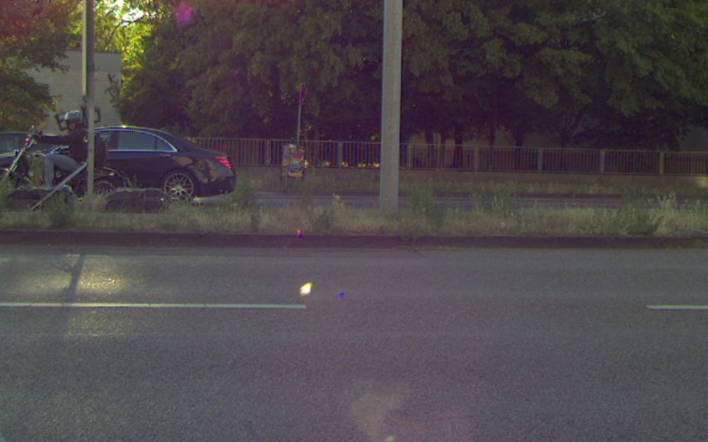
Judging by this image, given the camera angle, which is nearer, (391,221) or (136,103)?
(391,221)

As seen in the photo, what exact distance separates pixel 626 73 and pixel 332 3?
962 centimetres

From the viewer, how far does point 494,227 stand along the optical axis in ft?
37.4

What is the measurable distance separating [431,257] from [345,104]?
64.7 feet

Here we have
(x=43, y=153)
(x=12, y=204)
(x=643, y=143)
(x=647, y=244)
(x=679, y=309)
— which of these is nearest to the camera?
(x=679, y=309)

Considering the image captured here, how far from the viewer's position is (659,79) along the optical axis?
91.1 ft

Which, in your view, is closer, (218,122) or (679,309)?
(679,309)

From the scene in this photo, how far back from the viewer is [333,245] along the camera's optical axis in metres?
10.3

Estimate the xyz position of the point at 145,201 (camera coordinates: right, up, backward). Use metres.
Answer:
(-2.64, 0.23, -10.93)

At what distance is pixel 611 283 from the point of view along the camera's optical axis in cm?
875

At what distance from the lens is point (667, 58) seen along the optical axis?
2856 cm

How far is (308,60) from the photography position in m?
25.8

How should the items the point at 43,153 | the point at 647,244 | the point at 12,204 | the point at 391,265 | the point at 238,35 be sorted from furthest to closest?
the point at 238,35 → the point at 43,153 → the point at 647,244 → the point at 12,204 → the point at 391,265

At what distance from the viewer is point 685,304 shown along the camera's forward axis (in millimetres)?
7860

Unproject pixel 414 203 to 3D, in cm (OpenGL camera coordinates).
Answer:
(76, 23, -1171)

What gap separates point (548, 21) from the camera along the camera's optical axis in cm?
2712

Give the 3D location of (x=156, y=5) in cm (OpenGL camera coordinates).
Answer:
(-1106, 1156, -4747)

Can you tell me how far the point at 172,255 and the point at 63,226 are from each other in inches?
64.9

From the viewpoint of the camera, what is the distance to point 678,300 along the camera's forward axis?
794 cm

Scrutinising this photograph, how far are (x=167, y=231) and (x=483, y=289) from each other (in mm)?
3893

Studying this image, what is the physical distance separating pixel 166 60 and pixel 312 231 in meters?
27.0

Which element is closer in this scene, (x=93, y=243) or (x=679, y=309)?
(x=679, y=309)

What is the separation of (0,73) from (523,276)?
21598mm
